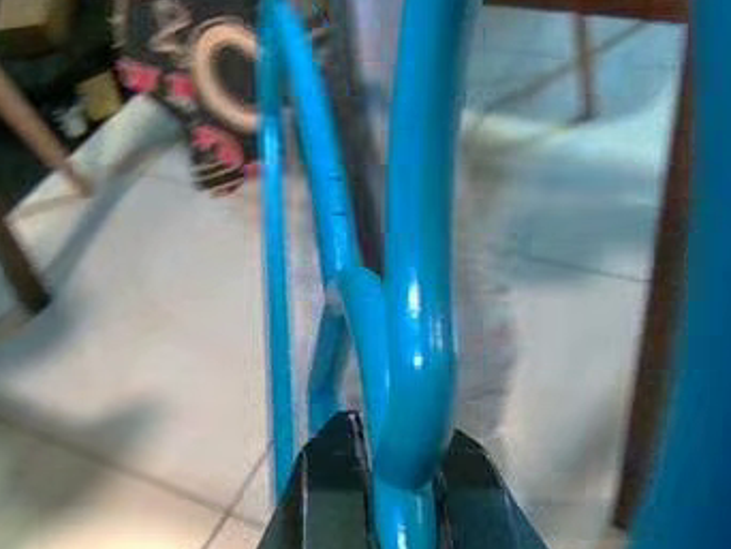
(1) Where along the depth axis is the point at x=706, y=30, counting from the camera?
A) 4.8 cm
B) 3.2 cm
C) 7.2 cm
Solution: A
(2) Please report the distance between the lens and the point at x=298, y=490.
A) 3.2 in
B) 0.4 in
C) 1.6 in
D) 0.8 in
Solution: A
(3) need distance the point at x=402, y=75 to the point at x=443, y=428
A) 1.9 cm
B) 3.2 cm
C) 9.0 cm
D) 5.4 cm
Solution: B
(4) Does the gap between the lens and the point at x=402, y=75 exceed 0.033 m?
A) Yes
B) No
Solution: A
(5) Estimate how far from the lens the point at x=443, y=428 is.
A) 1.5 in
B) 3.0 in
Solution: B
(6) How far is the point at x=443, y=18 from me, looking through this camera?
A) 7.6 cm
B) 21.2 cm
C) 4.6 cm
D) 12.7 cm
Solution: A
